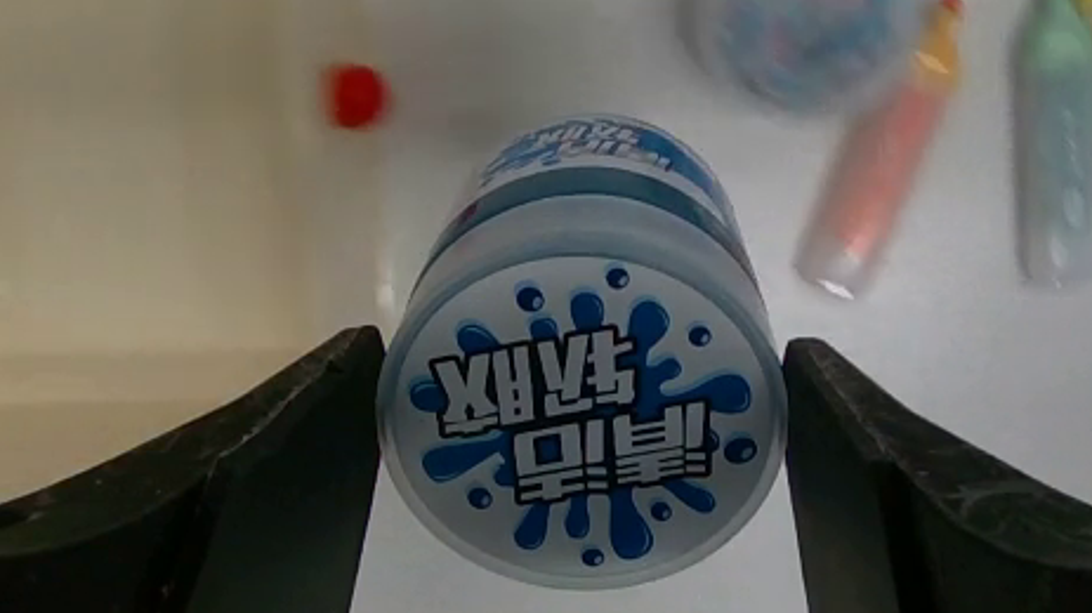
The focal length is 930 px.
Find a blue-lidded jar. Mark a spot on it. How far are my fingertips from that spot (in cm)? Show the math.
Where the fingertips would meet: pixel (585, 356), depth ≈ 14.9 cm
Blue-lidded jar: pixel (581, 383), depth ≈ 13.8 cm
Ahead = object depth − fingertip depth = 13.8 − 14.9 = -1.1 cm
Right of the fingertips ≈ 0.0 cm
Down from the fingertips ≈ 0.3 cm
Distance = √(ahead² + right² + down²) = √((-1.1)² + 0.0² + 0.3²) = 1.1 cm
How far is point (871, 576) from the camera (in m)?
0.094
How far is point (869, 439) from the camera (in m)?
0.098
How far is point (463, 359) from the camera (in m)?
0.137
